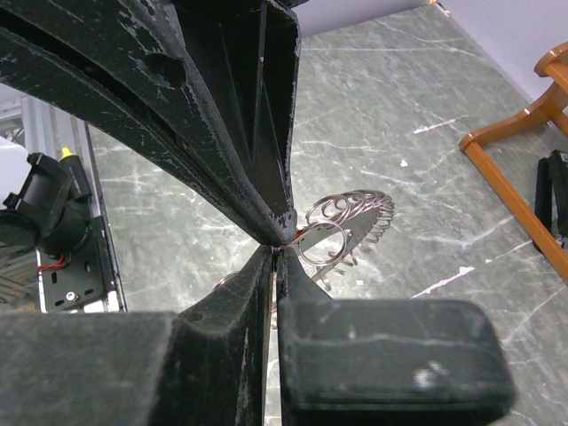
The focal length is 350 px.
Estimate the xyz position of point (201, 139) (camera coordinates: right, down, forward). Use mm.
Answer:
(-23, -18, 91)

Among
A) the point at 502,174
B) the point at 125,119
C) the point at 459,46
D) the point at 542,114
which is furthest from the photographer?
the point at 459,46

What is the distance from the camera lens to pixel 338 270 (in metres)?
0.46

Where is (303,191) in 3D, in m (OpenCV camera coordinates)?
(0.019, -0.028, 0.511)

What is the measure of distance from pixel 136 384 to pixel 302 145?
0.53 meters

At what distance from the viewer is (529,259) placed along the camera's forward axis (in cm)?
46.7

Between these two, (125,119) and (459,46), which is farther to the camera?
(459,46)

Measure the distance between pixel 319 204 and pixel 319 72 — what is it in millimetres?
269

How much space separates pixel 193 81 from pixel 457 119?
59.7 centimetres

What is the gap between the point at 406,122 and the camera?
57.3cm

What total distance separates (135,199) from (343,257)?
30.6cm

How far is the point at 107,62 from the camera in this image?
6.9 centimetres

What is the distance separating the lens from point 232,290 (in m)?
0.09

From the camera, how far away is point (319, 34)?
2.205ft

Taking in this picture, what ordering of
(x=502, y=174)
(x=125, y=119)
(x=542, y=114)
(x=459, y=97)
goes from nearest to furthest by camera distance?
(x=125, y=119) < (x=502, y=174) < (x=542, y=114) < (x=459, y=97)

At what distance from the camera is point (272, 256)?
13.6 cm

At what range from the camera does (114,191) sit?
1.663 ft

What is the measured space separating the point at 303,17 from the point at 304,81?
0.15 m

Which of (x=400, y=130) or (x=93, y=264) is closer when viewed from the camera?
(x=93, y=264)

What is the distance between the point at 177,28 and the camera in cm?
6.8

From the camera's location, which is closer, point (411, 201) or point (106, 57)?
point (106, 57)

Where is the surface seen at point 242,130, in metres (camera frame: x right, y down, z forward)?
(-0.015, -0.025, 0.110)

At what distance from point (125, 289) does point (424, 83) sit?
0.58 m
